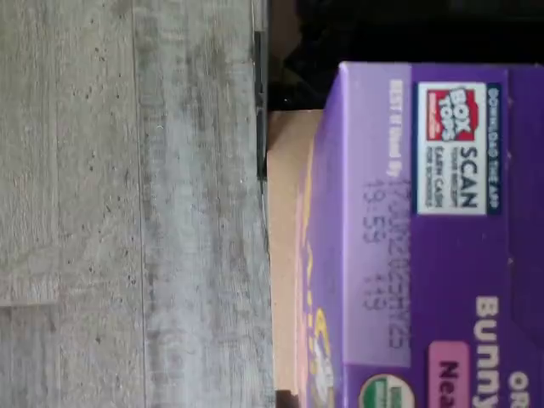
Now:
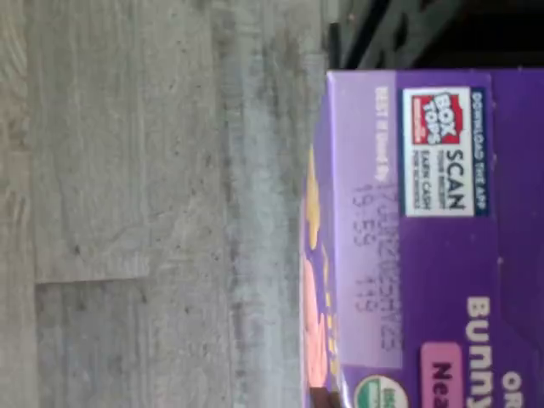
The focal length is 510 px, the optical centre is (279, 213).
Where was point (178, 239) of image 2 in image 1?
[91, 261]
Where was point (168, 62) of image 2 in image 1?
[84, 70]
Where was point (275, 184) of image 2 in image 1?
[199, 202]
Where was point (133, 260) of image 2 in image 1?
[41, 284]
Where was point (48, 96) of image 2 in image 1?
out of view
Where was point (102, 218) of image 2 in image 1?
[8, 237]
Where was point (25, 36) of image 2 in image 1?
out of view
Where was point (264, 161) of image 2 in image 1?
[187, 176]
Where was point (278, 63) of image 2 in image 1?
[203, 72]
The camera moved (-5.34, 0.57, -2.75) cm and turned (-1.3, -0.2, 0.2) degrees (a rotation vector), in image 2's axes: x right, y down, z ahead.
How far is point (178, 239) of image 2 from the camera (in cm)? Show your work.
In image 1: (91, 261)
Lens distortion: small
Corrected for the turn = (91, 261) rotated by (1.3, 0.2, -0.2) degrees = (94, 250)
Disparity in x = 94 - 178 = -84 px
Pixels from centre = 94 - 279 = -185 px
Depth = (focal length * move right - pixels from centre * move ahead) / disparity = (510 * (-5.34) - (-185) * (-2.75)) / (-84) = (-2723.4 - 508.75) / (-84) = -3232.15 / (-84) = 38.5 cm
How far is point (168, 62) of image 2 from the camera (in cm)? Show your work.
In image 1: (84, 70)
Lens distortion: small
Corrected for the turn = (84, 70) rotated by (1.3, 0.2, -0.2) degrees = (84, 58)
Disparity in x = 84 - 168 = -84 px
Pixels from centre = 84 - 279 = -195 px
Depth = (focal length * move right - pixels from centre * move ahead) / disparity = (510 * (-5.34) - (-195) * (-2.75)) / (-84) = (-2723.4 - 536.25) / (-84) = -3259.65 / (-84) = 38.8 cm
